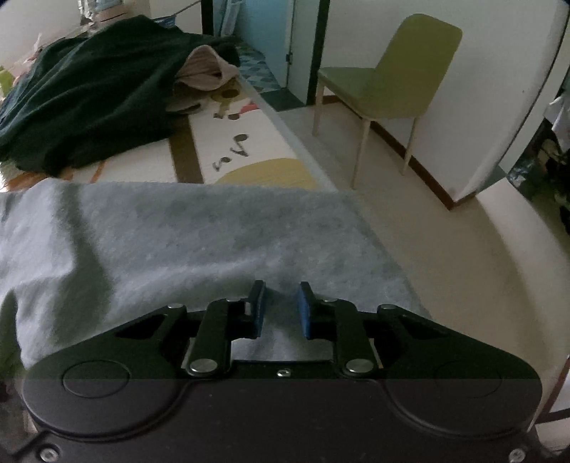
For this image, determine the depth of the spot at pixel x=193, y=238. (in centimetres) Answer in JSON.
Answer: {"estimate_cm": 18.1}
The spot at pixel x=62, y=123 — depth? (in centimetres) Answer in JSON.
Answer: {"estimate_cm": 20.7}
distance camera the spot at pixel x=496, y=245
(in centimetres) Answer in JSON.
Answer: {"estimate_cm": 113.5}
